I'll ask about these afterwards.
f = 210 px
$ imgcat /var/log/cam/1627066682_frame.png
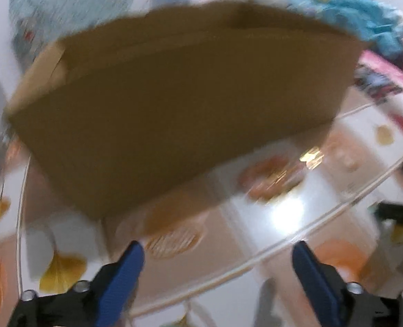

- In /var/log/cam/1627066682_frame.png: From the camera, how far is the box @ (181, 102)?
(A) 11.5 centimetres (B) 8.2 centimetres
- (A)
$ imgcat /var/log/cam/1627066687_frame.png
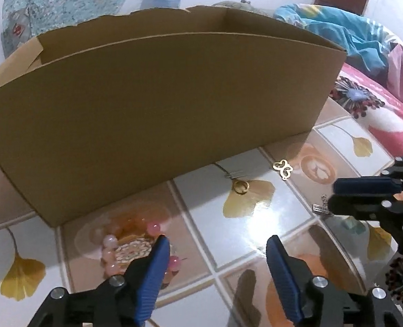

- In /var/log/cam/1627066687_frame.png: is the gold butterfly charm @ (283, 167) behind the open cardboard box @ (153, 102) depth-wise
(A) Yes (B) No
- (A)
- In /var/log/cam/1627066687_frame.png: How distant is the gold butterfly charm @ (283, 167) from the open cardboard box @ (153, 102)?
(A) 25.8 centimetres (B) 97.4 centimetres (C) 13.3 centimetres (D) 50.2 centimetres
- (C)
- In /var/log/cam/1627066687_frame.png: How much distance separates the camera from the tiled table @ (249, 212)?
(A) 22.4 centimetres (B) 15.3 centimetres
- (B)
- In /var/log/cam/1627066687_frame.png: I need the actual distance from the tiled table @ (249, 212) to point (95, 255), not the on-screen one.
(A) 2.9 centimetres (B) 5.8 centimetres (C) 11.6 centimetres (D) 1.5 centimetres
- (C)
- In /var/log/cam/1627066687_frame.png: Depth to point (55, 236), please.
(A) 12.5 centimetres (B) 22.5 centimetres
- (A)
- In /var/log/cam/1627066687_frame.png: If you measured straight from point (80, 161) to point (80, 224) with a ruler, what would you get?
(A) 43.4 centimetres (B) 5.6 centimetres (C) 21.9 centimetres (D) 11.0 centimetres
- (B)
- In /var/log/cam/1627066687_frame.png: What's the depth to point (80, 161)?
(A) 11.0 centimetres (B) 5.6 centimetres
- (A)
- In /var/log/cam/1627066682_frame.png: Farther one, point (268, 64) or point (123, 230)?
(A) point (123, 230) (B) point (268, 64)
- (A)
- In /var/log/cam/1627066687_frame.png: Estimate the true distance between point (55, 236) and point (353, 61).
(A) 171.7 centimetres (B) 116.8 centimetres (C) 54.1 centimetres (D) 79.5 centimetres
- (D)
